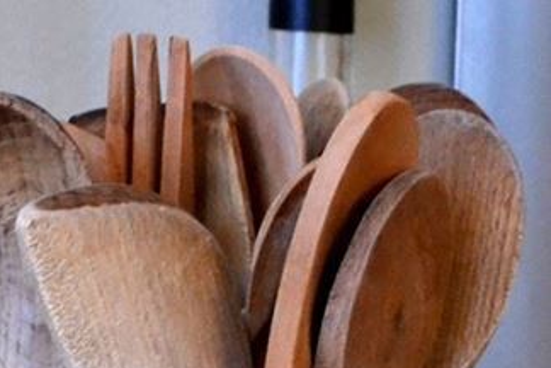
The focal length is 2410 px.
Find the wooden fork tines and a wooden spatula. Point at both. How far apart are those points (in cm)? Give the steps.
Wooden fork tines: at (179, 128), depth ≈ 69.4 cm
Wooden spatula: at (308, 259), depth ≈ 61.9 cm
Difference in the image plane ≈ 5.4 cm
Depth difference = 69.4 − 61.9 = 7.5 cm
Total distance = √(difference in the image plane² + depth difference²) = √(5.4² + 7.5²) = 9.2 cm
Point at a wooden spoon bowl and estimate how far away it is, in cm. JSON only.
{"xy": [145, 326], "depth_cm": 62.6}
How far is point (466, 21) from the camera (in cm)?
91.0
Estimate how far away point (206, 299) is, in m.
0.636
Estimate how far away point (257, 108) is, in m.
0.727
